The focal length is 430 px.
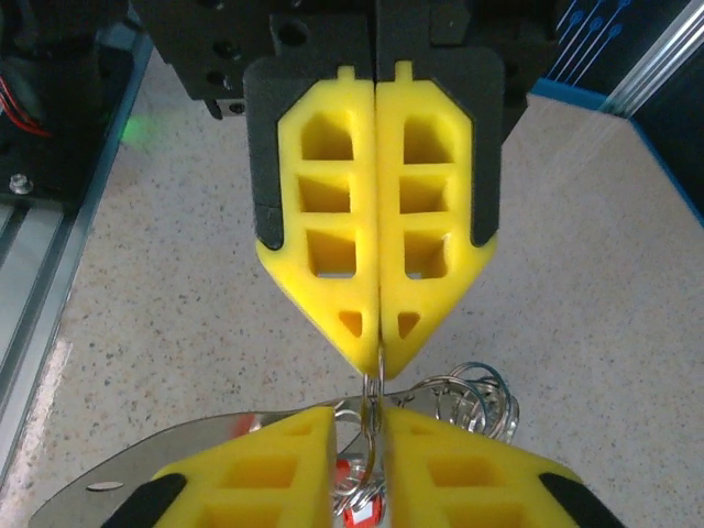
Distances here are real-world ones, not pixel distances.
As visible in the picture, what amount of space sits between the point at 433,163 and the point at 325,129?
2.6 cm

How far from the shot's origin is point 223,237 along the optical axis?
13.11 inches

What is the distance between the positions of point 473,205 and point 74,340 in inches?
10.37

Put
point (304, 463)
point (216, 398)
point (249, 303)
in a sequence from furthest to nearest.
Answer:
point (249, 303) > point (216, 398) > point (304, 463)

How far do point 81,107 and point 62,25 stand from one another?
2.78 inches

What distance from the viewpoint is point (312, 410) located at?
0.285 feet

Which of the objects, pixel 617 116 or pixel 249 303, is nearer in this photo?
pixel 249 303

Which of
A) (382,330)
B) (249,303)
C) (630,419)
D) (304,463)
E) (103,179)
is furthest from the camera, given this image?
(630,419)

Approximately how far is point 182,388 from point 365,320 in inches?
8.32

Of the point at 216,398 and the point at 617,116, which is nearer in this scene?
the point at 216,398

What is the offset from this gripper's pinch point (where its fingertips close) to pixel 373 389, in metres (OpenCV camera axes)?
(0.003, -0.007, 0.006)

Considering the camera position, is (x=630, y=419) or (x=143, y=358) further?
(x=630, y=419)

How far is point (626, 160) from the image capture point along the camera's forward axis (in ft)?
2.040

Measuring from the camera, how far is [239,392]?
27.0cm

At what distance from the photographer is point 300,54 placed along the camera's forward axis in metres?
0.088

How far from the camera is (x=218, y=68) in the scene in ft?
0.350

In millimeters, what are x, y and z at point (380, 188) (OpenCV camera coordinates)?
(5, -16, 88)

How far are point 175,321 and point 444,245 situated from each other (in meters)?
0.239

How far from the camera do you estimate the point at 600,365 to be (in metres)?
0.376

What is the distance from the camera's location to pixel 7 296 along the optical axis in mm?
260

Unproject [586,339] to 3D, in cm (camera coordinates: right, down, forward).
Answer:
(21.2, 6.5, 38.9)

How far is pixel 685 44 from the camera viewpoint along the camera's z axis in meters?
0.654

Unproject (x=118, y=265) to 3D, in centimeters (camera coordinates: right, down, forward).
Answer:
(-16.1, -0.2, 29.4)

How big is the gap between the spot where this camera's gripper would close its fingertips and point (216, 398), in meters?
0.196

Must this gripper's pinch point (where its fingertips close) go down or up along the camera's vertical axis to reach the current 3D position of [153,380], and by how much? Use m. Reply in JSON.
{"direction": "down", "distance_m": 0.033}

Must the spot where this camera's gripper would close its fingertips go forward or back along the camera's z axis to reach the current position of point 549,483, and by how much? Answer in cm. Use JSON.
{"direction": "back", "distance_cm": 3.3}

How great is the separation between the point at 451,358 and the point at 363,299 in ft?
0.860
